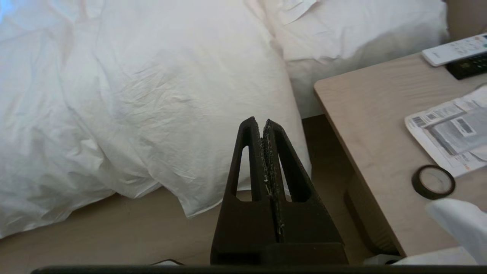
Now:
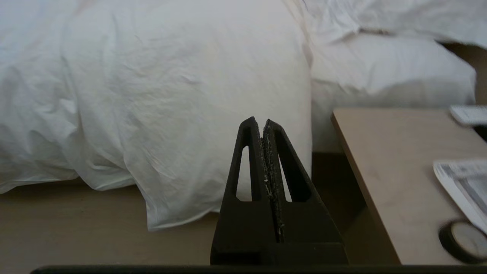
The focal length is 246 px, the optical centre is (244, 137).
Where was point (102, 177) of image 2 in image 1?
[136, 187]
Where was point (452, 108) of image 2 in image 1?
[424, 52]
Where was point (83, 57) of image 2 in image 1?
[86, 102]
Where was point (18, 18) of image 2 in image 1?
[18, 82]
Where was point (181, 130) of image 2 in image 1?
[188, 141]
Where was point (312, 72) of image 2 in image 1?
[286, 55]
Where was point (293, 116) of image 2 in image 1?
[277, 106]
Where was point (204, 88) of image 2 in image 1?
[196, 102]
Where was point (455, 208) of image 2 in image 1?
[425, 154]
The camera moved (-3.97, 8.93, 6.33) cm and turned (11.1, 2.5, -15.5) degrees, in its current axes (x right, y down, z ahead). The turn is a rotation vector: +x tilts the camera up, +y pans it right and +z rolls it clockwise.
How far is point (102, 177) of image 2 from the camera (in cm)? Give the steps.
Same point in image 1: (136, 187)
Lens distortion: small
Without the rotation = (136, 187) rotated by (-11.1, -2.5, 15.5) degrees = (100, 205)
Disparity in y = 205 − 177 = 28 px
Pixels from centre = 205 − 137 = 68 px
Depth = (focal length × move down − pixels from centre × move ahead) ÷ disparity = (246 × 8.93 − 68 × 6.33) ÷ 28 = (2196.78 − 430.44) ÷ 28 = 1766.34 ÷ 28 = 63.1 cm
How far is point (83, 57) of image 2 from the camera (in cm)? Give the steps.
Same point in image 1: (86, 102)
Lens distortion: small
Without the rotation = (86, 102) rotated by (-11.1, -2.5, 15.5) degrees = (84, 107)
Disparity in y = 107 − 57 = 50 px
Pixels from centre = 107 − 137 = -30 px
Depth = (focal length × move down − pixels from centre × move ahead) ÷ disparity = (246 × 8.93 − (-30) × 6.33) ÷ 50 = (2196.78 − (-189.9)) ÷ 50 = 2386.68 ÷ 50 = 47.7 cm
